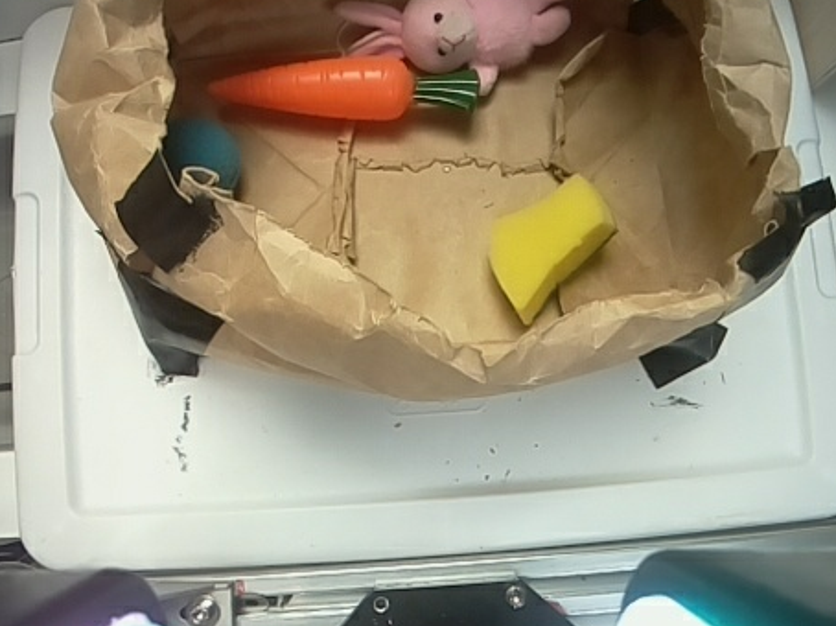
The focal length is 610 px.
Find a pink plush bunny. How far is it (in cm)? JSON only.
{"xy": [487, 21], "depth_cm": 27.5}
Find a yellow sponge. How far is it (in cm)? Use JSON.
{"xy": [547, 238], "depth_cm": 26.3}
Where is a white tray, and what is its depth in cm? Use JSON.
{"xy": [225, 468], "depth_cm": 28.5}
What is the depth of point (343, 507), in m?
0.282
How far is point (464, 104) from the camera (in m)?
0.279
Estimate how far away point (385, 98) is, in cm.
27.8
